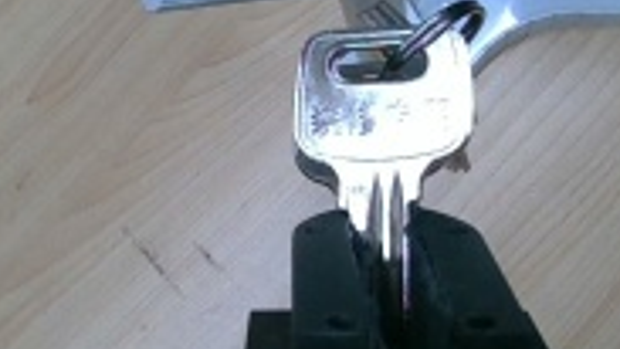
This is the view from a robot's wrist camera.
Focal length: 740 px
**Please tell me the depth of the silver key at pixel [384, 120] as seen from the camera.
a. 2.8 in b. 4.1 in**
b.

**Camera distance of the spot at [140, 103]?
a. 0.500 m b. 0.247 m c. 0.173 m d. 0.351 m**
d.

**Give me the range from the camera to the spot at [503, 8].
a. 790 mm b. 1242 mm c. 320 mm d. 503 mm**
c.

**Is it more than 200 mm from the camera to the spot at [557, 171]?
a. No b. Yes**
b.

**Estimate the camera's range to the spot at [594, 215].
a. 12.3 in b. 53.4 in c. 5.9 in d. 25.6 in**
a.

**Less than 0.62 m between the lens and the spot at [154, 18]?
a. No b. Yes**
b.

